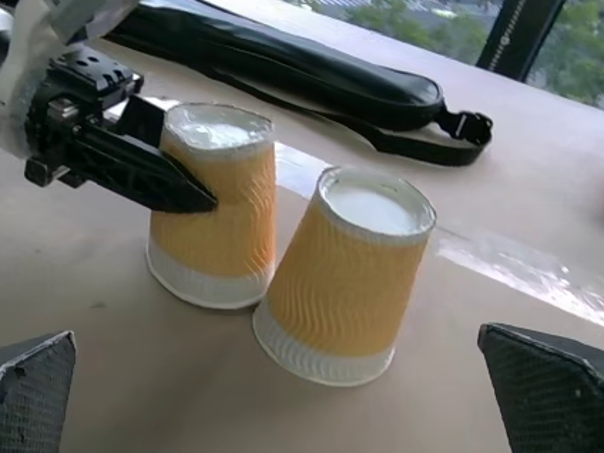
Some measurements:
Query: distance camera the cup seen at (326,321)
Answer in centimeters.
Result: 26.8
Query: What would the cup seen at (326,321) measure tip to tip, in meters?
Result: 0.106
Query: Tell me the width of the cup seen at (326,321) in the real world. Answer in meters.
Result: 0.062
